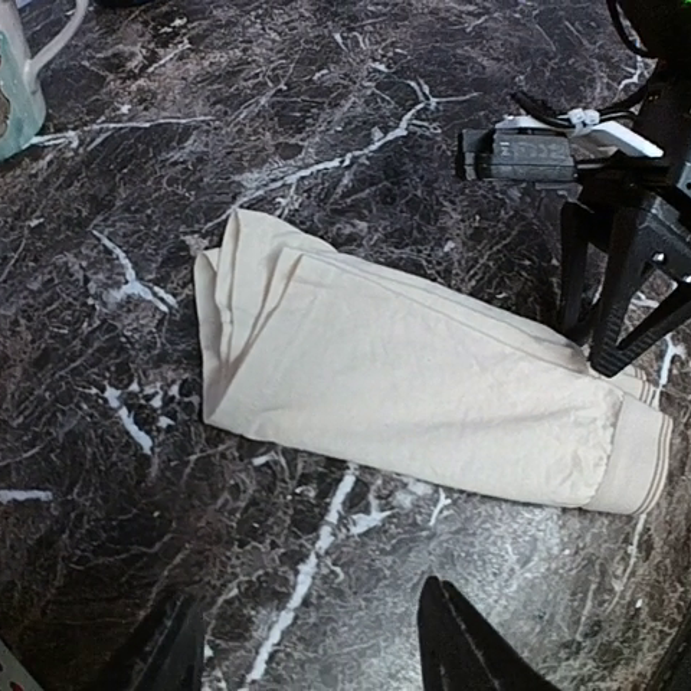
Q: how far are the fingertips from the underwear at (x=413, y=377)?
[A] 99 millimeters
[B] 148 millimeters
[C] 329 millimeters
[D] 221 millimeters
[B] 148 millimeters
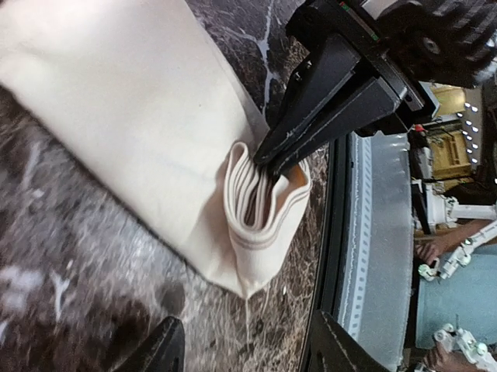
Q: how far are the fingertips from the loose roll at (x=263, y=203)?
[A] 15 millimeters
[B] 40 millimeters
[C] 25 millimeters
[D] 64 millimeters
[D] 64 millimeters
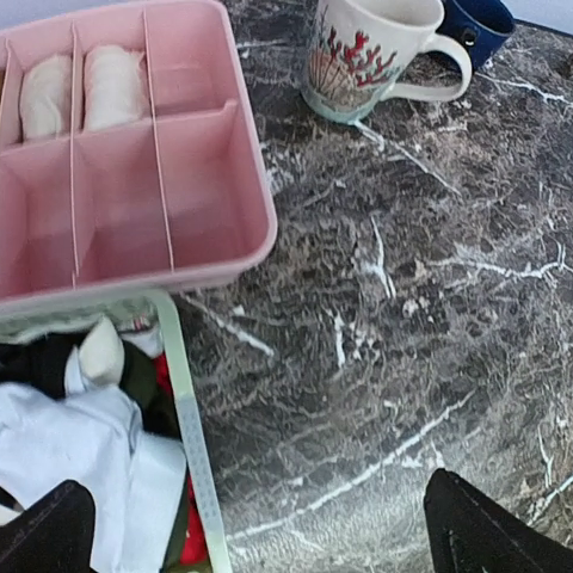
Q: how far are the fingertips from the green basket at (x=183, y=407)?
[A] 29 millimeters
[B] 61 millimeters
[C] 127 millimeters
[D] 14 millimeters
[C] 127 millimeters
